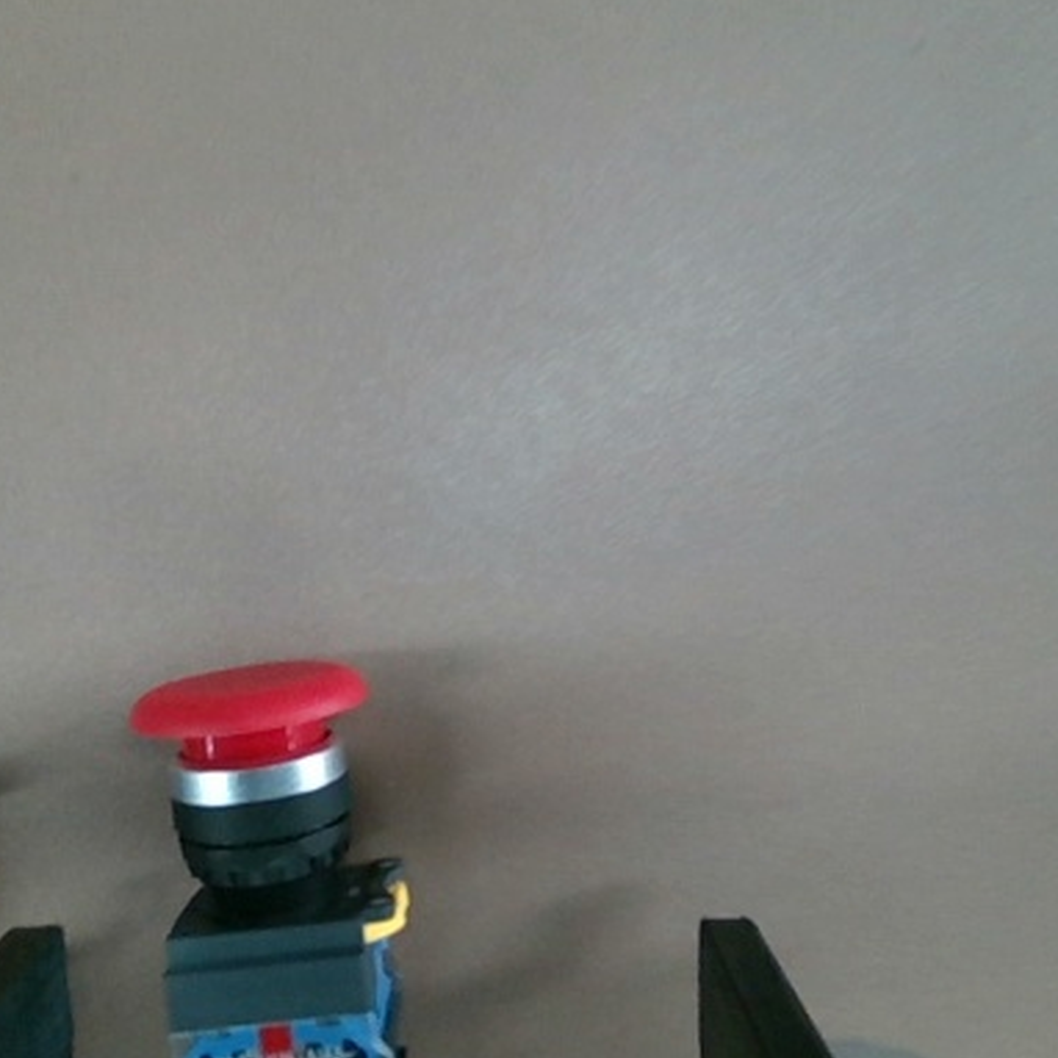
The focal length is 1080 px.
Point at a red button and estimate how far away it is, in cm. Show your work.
Pixel: (247, 715)
Edge pixels: (138, 733), (363, 699)
Size in pixels = sqrt((363 - 138)^2 + (733 - 699)^2) = 228 px
Physical size: about 3.6 cm
Distance = focal length * physical size / size in pixels = 1080 * 3.6 / 228 = 17.1 cm
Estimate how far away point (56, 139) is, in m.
0.197
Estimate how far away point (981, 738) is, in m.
0.196
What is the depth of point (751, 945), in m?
0.138
